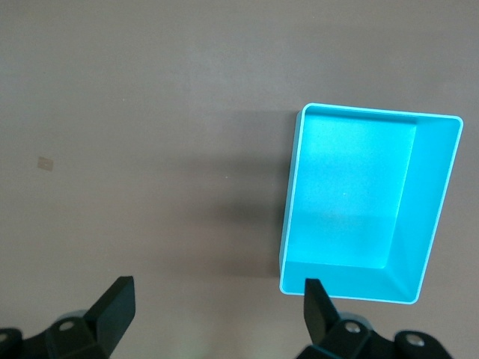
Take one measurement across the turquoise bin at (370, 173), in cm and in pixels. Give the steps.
Physical size: about 24.3 cm
Opposite edges: (288, 194), (439, 213)
Apparent size = sqrt((439 - 288)^2 + (213 - 194)^2) = 152 px
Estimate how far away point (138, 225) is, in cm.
58.0
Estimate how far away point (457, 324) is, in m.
0.615
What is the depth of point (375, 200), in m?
0.557
